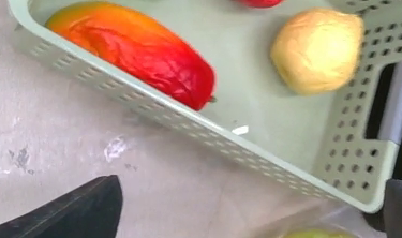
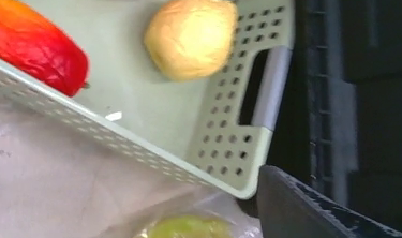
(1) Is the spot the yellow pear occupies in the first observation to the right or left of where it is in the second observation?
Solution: right
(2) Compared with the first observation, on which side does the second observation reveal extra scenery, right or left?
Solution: right
